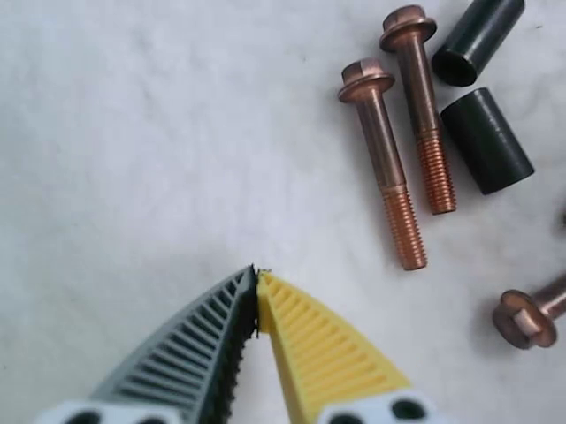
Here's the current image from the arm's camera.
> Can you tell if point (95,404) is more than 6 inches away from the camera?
no
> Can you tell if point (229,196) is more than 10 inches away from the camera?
no
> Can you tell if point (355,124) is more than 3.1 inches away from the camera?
yes
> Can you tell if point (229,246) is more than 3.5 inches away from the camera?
yes
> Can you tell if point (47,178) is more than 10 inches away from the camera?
no
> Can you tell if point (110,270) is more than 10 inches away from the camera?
no
